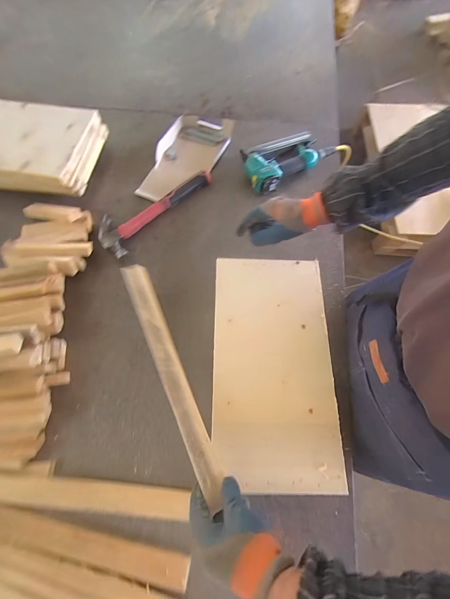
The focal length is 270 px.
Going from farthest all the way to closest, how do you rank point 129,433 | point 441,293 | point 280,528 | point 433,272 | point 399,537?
point 399,537
point 129,433
point 280,528
point 433,272
point 441,293

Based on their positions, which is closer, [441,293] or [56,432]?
[441,293]

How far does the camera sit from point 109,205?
712mm

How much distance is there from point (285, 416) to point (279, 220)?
1.161 feet

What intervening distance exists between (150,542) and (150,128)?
104.3cm

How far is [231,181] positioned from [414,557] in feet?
5.151

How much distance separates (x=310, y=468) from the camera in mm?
458

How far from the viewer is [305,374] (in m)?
0.520

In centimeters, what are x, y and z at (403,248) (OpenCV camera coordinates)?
(95.6, -27.5, 144.7)

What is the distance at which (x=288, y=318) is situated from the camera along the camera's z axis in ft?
1.837

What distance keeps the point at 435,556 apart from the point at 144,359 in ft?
4.708

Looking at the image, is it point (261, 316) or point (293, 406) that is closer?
point (293, 406)

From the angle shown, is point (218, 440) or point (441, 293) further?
point (218, 440)

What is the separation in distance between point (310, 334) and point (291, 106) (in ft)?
2.683

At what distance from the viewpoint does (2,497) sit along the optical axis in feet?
1.423

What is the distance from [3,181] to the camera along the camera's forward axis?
65.8cm

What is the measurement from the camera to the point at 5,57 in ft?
2.810

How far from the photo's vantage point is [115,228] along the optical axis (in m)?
0.660

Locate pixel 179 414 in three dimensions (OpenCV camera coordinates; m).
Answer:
(-0.072, 0.184, 0.431)

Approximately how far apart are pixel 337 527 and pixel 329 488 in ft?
0.216

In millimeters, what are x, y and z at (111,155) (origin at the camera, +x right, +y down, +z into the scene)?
(-324, -414, 773)

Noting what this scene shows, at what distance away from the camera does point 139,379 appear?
542 millimetres

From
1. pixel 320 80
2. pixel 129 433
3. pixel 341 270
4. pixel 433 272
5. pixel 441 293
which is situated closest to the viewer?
pixel 441 293
